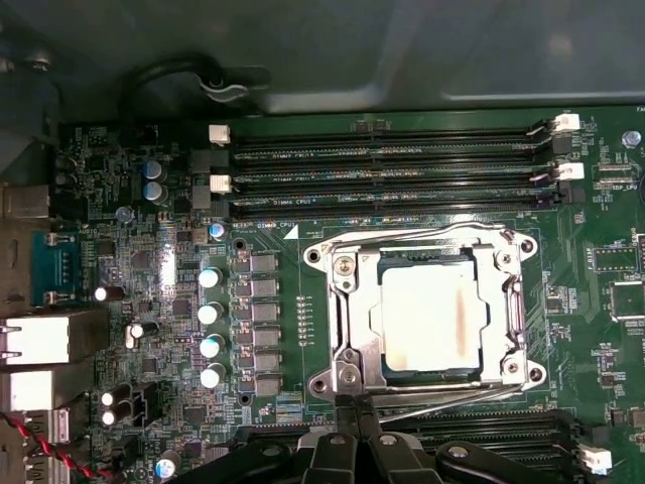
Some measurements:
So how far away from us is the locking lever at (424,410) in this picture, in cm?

It's 16.9 cm away.

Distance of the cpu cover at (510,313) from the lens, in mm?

The depth is 168 mm.

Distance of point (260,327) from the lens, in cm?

It's 16.7 cm away.

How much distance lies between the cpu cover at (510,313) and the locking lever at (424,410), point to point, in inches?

About 2.2 in.

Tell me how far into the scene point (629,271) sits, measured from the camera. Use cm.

17.7 cm, roughly.

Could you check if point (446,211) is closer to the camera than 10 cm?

Nope.

